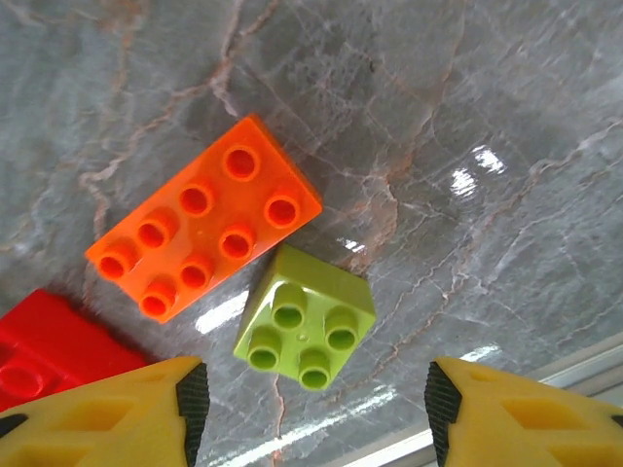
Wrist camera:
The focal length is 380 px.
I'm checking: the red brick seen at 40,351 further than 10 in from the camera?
No.
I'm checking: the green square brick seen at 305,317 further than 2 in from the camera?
Yes.
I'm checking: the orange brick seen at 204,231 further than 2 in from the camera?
Yes.
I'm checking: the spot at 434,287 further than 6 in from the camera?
No.
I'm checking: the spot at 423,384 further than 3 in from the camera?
Yes.
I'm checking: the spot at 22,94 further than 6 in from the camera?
No.
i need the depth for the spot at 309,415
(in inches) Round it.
6
